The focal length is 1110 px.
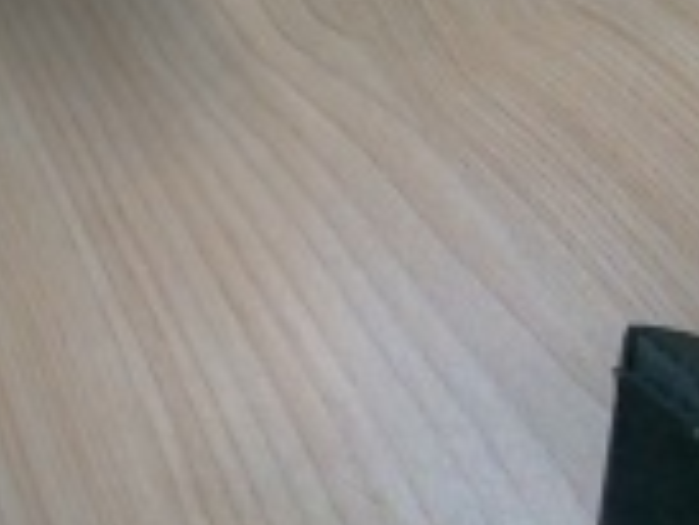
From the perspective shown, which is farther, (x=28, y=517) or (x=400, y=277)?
(x=400, y=277)

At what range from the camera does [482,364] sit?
0.209 meters

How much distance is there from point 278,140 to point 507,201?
0.053 metres

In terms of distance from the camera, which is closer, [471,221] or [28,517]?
[28,517]

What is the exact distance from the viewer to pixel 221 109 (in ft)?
0.848

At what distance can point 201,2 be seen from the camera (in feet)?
0.932

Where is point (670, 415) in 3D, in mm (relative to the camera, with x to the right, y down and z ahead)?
(25, 12, 91)

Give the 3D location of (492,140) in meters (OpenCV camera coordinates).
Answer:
(0.029, -0.025, 0.244)

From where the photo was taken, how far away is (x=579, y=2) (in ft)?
0.882

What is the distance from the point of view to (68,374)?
0.705 feet

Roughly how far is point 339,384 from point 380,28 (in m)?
0.100

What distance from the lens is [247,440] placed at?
0.663ft

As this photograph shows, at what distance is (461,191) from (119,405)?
0.272 feet

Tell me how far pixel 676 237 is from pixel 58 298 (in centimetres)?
12.3

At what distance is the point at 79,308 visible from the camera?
0.225 meters

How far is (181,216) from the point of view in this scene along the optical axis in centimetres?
23.9

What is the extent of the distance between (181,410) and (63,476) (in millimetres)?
25

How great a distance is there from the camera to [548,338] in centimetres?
21.1

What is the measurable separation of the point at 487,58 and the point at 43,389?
4.89 inches

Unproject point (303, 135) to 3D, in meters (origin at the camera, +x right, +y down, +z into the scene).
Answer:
(-0.011, -0.028, 0.251)
